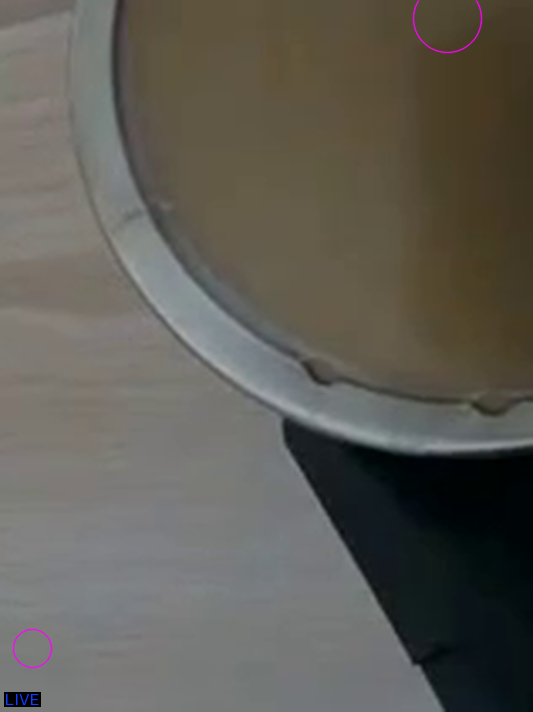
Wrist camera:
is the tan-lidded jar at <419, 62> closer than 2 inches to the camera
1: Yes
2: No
2
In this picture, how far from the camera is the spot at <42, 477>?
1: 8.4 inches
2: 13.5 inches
1
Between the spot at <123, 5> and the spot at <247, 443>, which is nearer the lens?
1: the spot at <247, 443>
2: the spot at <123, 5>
2
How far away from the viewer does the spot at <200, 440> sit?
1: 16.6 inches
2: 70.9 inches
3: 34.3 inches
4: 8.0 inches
4
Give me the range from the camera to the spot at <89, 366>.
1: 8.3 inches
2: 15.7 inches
1
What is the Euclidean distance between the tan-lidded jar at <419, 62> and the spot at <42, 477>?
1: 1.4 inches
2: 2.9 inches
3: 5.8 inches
3
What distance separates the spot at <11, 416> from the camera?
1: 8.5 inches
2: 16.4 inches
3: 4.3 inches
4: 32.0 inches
1
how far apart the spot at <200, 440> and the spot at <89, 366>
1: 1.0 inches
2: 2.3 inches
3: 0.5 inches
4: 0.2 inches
1
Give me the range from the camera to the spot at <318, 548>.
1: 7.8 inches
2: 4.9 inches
1
